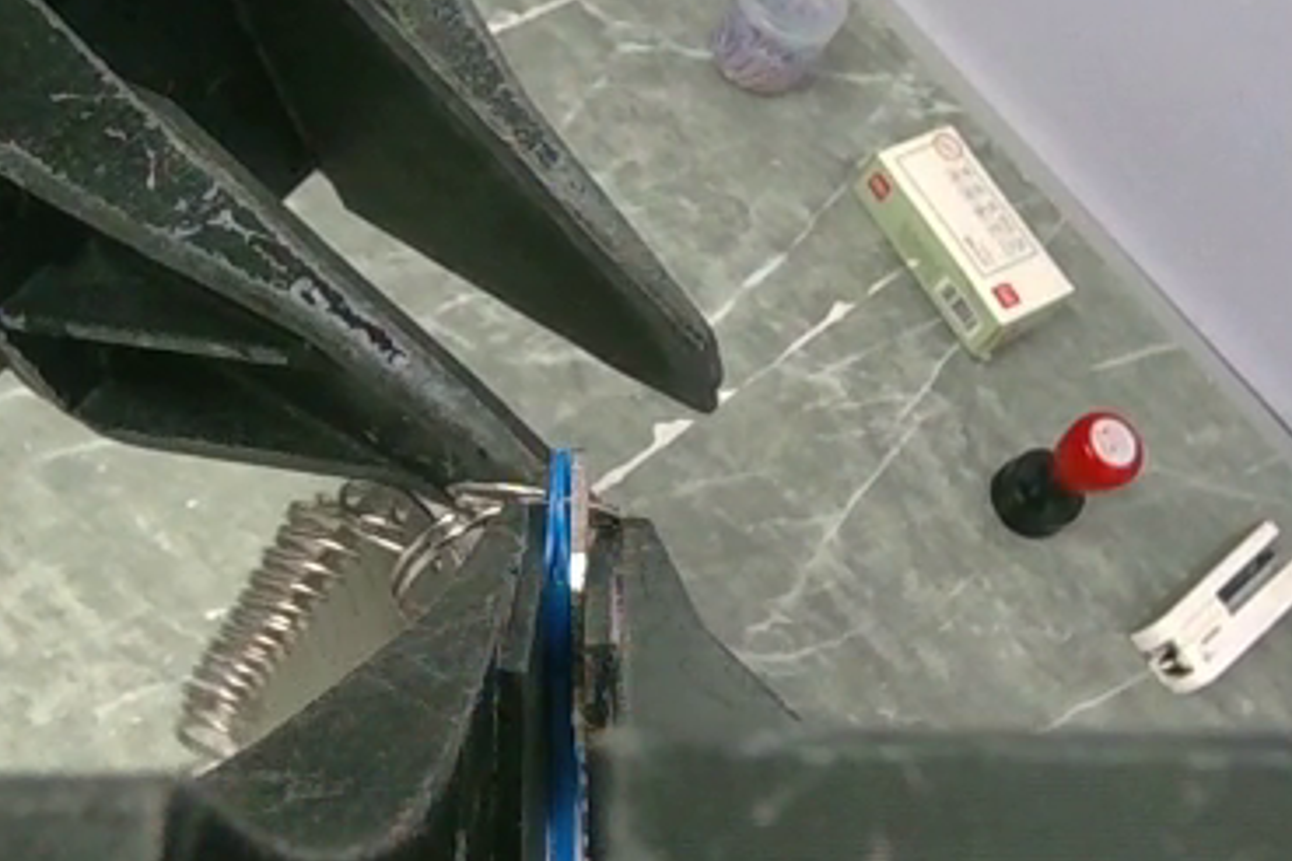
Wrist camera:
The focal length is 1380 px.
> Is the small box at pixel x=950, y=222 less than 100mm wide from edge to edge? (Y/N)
Y
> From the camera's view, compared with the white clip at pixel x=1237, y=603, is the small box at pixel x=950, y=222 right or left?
left
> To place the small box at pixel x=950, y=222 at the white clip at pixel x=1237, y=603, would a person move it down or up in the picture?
down
